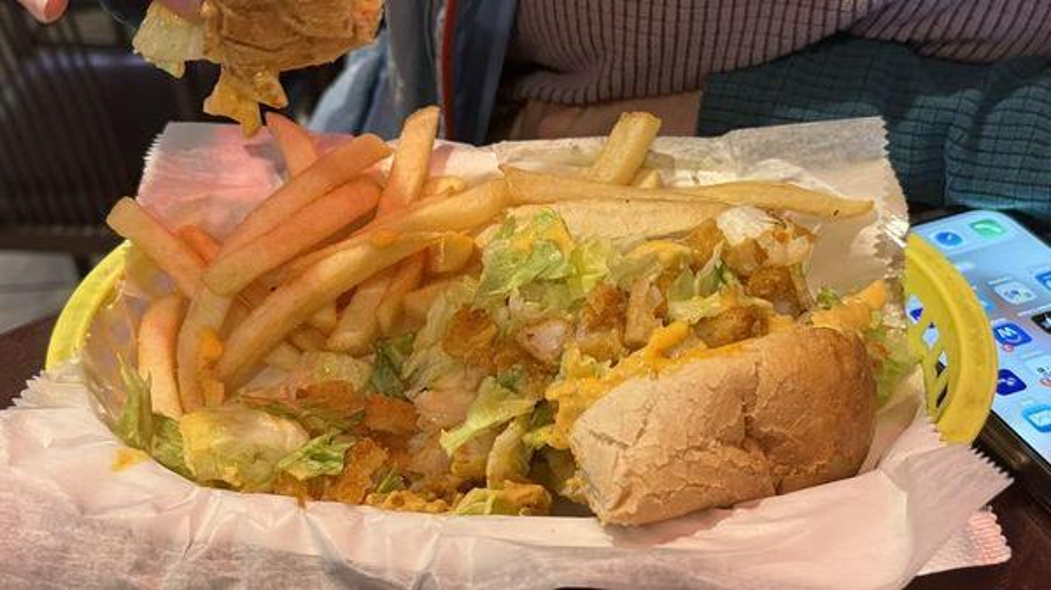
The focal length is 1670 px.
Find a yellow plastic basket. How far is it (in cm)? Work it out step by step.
Location: (922, 277)
Opposite edges: (67, 305), (992, 347)
Apparent span = √((992 - 67)² + (347 - 305)²) = 926 px
Physical span ≈ 25.1 cm
Distance from the camera = focal length · physical span / apparent span = 1670 · 25.1 / 926 = 45.3 cm
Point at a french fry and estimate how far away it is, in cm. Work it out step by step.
Location: (713, 195)
Opposite edges: (507, 181), (871, 202)
Apparent span = √((871 - 507)² + (202 - 181)²) = 365 px
Physical span ≈ 10.2 cm
Distance from the camera = focal length · physical span / apparent span = 1670 · 10.2 / 365 = 46.7 cm
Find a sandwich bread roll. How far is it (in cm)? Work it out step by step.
Location: (727, 426)
Opposite edges: (580, 471), (874, 384)
Apparent span = √((874 - 580)² + (471 - 384)²) = 307 px
Physical span ≈ 7.2 cm
Distance from the camera = focal length · physical span / apparent span = 1670 · 7.2 / 307 = 39.2 cm
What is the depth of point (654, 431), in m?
0.385
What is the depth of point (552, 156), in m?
0.511
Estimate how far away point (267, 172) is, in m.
0.505
